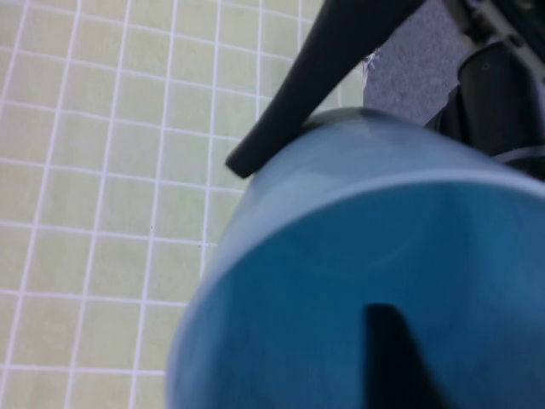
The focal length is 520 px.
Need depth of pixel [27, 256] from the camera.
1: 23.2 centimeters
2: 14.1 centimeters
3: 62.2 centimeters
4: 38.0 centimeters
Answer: 4: 38.0 centimeters
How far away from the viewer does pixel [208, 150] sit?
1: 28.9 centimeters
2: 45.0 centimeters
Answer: 2: 45.0 centimeters
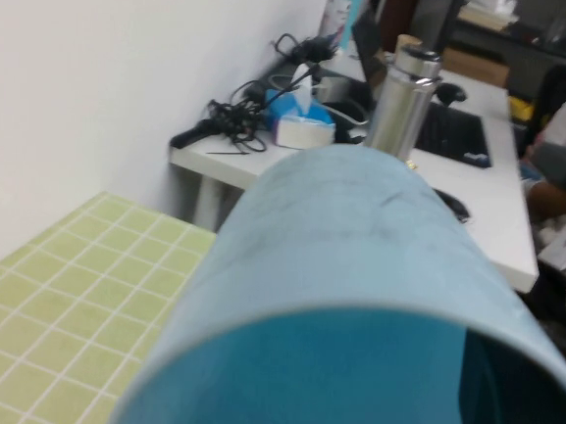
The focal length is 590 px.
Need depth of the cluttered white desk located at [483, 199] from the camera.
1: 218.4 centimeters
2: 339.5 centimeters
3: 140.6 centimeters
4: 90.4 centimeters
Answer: 4: 90.4 centimeters
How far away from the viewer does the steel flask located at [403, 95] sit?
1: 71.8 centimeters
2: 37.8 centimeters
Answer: 1: 71.8 centimeters
